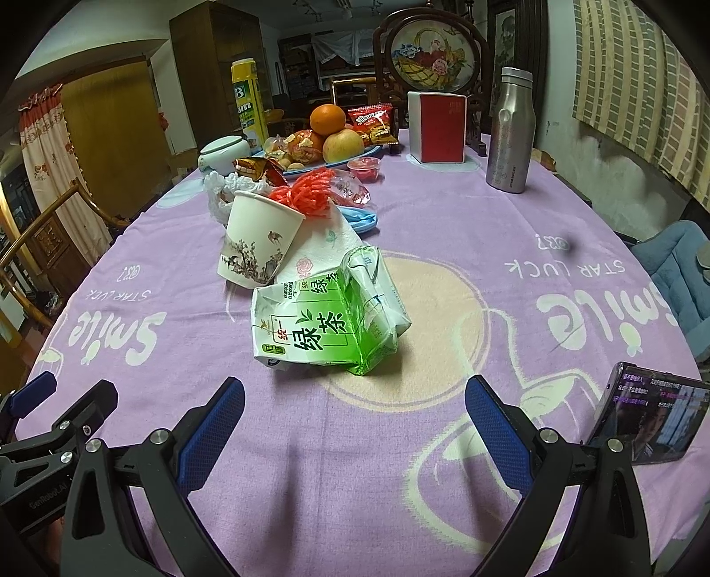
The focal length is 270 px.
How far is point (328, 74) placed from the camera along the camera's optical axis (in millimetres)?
3446

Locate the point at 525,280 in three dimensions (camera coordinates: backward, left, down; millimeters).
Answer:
(-231, -166, -22)

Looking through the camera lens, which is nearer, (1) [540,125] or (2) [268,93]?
(1) [540,125]

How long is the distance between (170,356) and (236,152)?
52.8 cm

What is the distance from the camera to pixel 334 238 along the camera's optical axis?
0.252 metres

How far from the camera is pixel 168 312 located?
249mm

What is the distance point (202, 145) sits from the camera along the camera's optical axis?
6.135 ft

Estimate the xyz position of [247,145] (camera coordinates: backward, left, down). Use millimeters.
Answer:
(-556, 268, -386)

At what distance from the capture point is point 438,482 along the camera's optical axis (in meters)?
0.129

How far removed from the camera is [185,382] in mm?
188

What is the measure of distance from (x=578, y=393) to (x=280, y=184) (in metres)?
0.366

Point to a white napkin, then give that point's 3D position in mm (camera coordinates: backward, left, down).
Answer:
(319, 253), at (-250, 34, -45)

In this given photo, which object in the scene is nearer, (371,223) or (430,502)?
(430,502)

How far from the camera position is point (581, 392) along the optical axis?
0.146 meters

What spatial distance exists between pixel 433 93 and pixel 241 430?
1.803 ft

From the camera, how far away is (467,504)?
11.5 centimetres

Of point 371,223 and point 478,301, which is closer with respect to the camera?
point 478,301

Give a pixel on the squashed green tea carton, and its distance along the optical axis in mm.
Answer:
(326, 324), 201 mm

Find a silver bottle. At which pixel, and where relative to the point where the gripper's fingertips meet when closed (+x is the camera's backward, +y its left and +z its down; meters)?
(510,129), offset (-0.175, -0.233, -0.299)

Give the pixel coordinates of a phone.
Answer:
(652, 413)

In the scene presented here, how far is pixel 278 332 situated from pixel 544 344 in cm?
20.4

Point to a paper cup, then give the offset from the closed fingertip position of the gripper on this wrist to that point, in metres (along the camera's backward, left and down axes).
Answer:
(257, 244), offset (-0.101, 0.090, -0.088)
